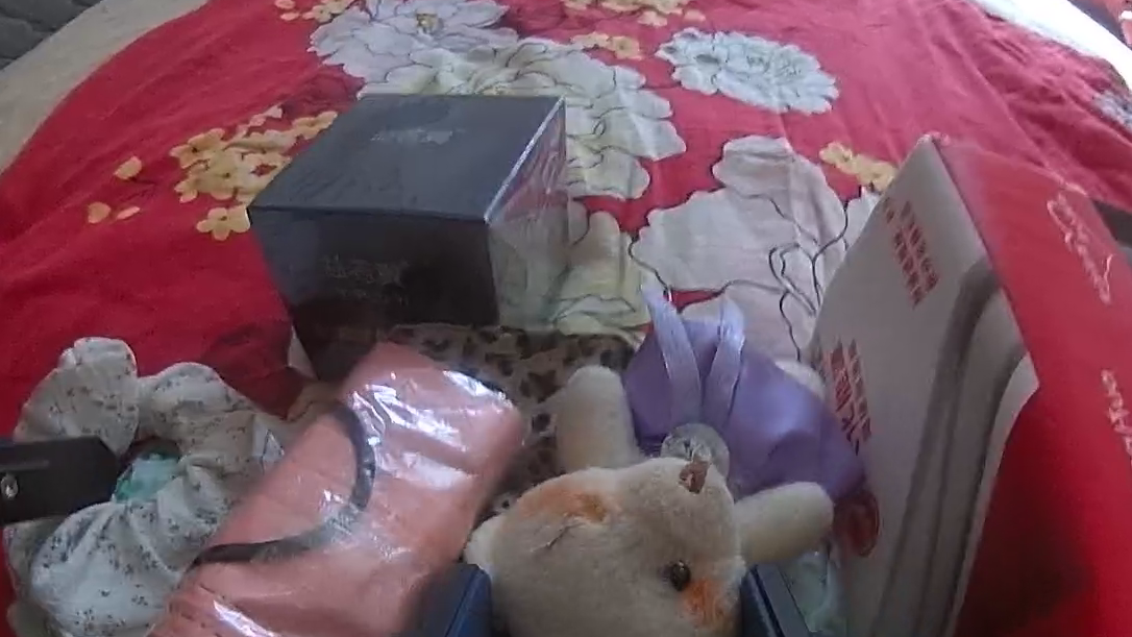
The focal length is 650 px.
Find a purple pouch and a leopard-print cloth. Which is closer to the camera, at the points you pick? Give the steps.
Purple pouch: at (739, 412), depth ≈ 14.0 cm
Leopard-print cloth: at (519, 357), depth ≈ 16.5 cm
Depths: 14.0 < 16.5
Answer: purple pouch
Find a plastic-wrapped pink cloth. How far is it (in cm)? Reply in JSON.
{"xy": [362, 522], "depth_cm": 11.2}
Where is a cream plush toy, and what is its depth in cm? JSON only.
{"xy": [624, 565], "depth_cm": 11.0}
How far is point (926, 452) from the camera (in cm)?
12.4
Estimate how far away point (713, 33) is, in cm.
35.5
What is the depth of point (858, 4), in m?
0.423
